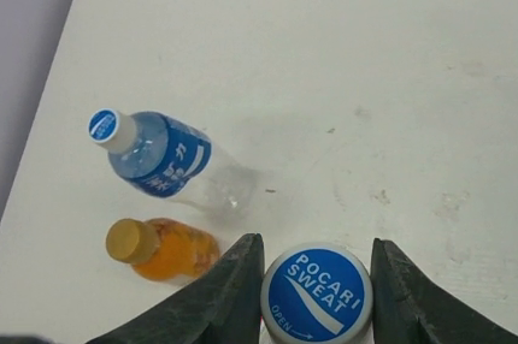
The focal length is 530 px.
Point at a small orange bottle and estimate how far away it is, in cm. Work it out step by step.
Pixel: (165, 248)
Edge pixels: (162, 218), (164, 279)
Span in the image = sqrt((164 - 162)^2 + (279 - 218)^2) = 61 px
Physical span ≈ 5.9 cm
Distance = focal length * physical span / span in the image = 530 * 5.9 / 61 = 51.3 cm
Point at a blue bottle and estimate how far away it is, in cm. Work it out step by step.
Pixel: (169, 159)
Edge pixels: (154, 195), (185, 124)
Span in the image = sqrt((185 - 154)^2 + (195 - 124)^2) = 77 px
Physical span ≈ 6.9 cm
Distance = focal length * physical span / span in the image = 530 * 6.9 / 77 = 47.5 cm
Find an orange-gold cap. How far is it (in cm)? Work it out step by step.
Pixel: (133, 239)
Edge pixels: (107, 233), (155, 249)
Span in the image = sqrt((155 - 107)^2 + (249 - 233)^2) = 51 px
Physical span ≈ 4.5 cm
Distance = focal length * physical span / span in the image = 530 * 4.5 / 51 = 46.8 cm
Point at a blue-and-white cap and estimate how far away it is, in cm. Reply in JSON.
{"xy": [317, 288], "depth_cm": 13.4}
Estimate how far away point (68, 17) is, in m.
0.774
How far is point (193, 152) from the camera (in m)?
0.463
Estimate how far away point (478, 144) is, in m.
0.508
